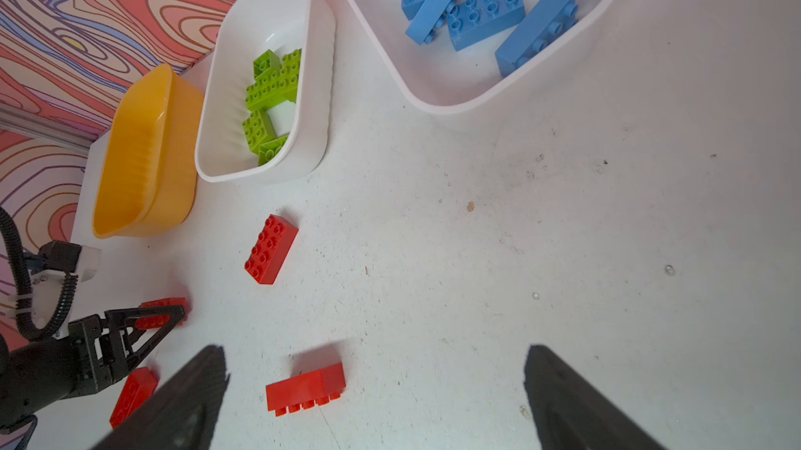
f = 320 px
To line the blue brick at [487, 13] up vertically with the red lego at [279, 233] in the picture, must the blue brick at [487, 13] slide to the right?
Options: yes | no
no
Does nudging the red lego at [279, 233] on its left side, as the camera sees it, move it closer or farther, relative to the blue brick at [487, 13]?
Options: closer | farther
closer
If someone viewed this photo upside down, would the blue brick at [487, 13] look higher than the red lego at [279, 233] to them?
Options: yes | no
no
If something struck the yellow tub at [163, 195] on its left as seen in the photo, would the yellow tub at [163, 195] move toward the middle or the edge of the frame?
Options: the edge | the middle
the middle
